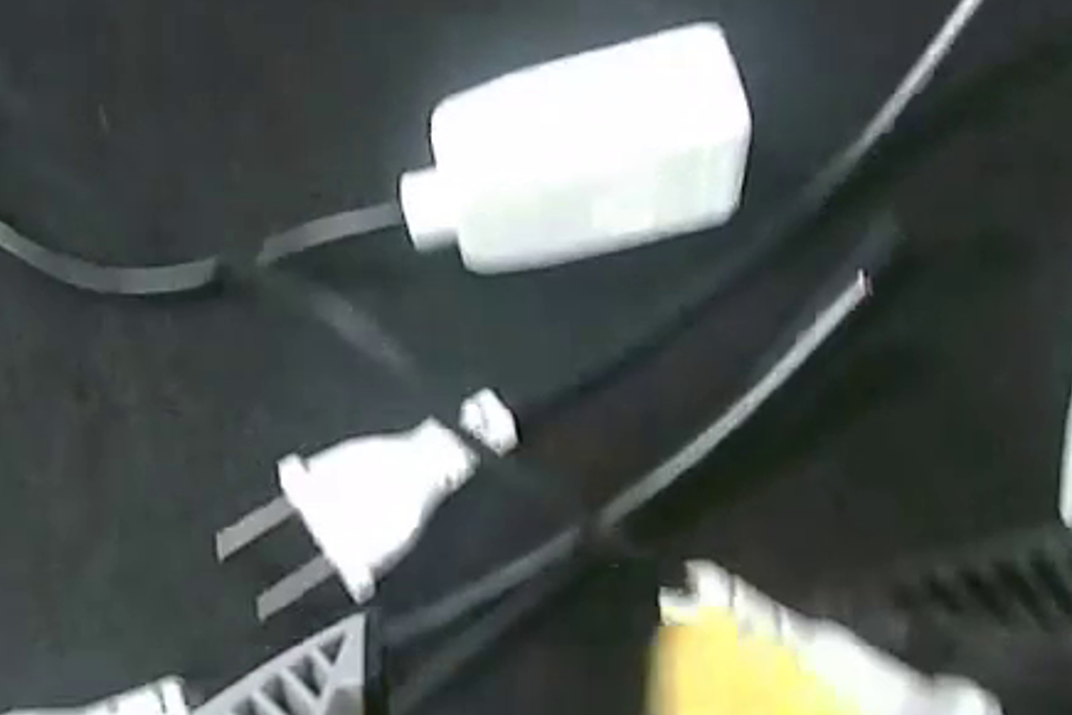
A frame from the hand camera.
At full length, the plug at column 612, row 149 measures close to 5.6cm.
To grasp the plug at column 612, row 149, the gripper must open about 3.2cm.
The camera depth at the plug at column 612, row 149 is 17.5cm.
